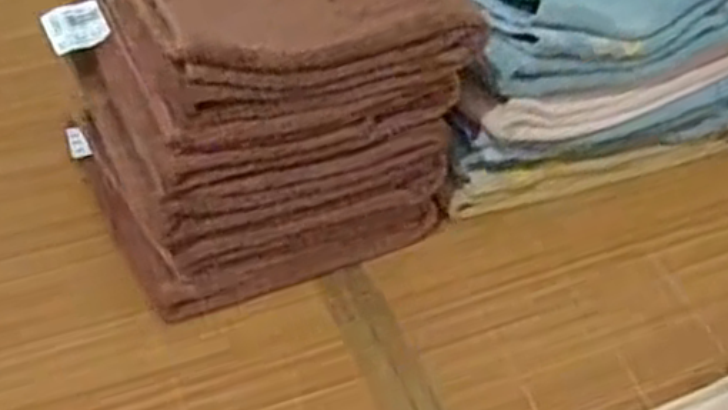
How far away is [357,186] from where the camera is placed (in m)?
0.485

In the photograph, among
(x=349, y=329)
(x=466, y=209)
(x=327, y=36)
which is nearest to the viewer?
(x=327, y=36)

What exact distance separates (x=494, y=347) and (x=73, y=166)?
0.767 feet

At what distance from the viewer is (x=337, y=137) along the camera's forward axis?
459 millimetres

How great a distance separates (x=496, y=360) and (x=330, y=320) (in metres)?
0.077

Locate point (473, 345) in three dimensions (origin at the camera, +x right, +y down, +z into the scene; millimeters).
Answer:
(49, 63, 477)

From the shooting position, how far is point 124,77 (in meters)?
0.466

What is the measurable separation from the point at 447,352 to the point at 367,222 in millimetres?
74

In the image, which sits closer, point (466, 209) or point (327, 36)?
point (327, 36)

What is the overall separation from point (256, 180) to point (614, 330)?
17.9 cm

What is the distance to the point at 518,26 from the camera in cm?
49.5

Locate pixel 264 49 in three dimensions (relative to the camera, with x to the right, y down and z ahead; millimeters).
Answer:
(-40, -63, 419)

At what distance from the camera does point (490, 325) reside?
48.6cm

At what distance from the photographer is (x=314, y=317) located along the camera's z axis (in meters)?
0.481

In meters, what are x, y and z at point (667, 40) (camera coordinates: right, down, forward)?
(0.147, -0.080, 0.518)

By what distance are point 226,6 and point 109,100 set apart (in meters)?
0.081

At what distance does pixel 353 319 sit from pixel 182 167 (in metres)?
0.111

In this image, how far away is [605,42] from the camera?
505mm

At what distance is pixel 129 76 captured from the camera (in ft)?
1.515

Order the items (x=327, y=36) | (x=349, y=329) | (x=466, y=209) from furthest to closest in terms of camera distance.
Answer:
1. (x=466, y=209)
2. (x=349, y=329)
3. (x=327, y=36)

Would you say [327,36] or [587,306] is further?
[587,306]

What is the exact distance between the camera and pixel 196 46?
0.407m

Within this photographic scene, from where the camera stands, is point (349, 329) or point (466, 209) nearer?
point (349, 329)
